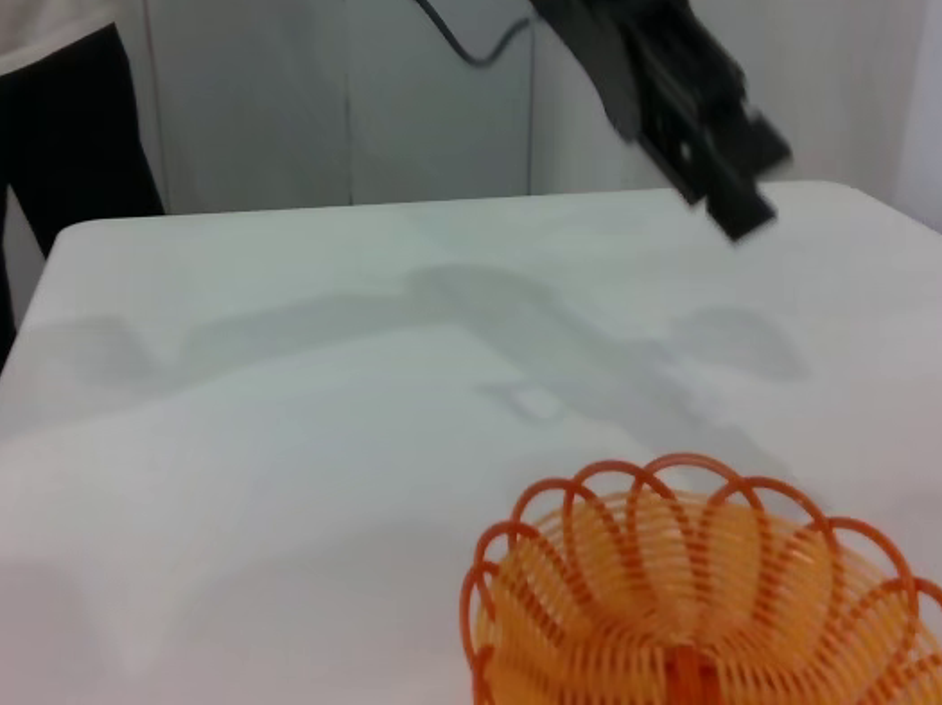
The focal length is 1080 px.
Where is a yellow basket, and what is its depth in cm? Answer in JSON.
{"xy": [655, 596], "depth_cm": 36.3}
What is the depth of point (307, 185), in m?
1.886
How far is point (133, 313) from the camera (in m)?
0.629
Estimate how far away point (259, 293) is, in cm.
66.0
